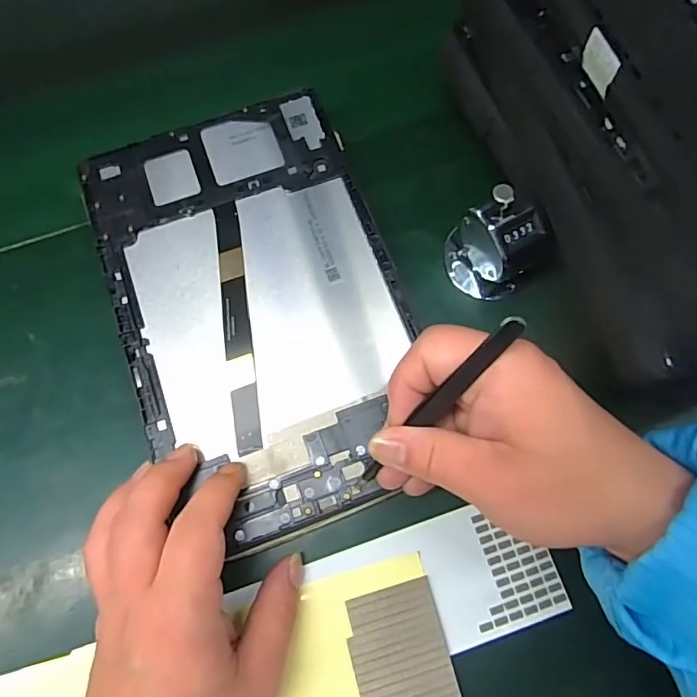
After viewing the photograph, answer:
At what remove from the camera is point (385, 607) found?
263 millimetres

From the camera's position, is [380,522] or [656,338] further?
[380,522]

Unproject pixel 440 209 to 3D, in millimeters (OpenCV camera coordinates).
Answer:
(56, -85, 318)

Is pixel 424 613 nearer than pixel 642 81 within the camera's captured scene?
No

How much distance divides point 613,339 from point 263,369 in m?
0.17

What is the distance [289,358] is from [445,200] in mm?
139

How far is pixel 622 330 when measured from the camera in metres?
0.24

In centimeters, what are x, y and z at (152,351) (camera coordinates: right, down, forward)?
(-10.6, 0.2, 27.9)

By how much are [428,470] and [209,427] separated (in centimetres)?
11.8

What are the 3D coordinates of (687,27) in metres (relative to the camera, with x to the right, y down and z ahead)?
(0.110, -0.104, 0.169)

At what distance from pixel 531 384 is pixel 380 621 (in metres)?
0.15

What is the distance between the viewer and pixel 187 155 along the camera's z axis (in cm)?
31.1

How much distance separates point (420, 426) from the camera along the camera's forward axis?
220mm

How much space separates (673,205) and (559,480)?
0.11 metres

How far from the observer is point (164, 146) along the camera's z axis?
31.3 centimetres

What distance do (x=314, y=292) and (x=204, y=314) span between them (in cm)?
6.1

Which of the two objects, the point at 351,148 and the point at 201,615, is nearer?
the point at 201,615

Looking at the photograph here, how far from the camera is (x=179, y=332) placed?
0.923 ft

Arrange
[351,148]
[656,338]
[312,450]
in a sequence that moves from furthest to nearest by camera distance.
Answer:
[351,148], [312,450], [656,338]

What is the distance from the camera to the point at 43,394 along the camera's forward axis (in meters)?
0.30

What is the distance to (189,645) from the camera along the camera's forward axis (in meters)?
0.20

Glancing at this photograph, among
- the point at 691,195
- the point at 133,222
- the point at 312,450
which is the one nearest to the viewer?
the point at 691,195

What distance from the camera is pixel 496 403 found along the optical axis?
0.20 metres
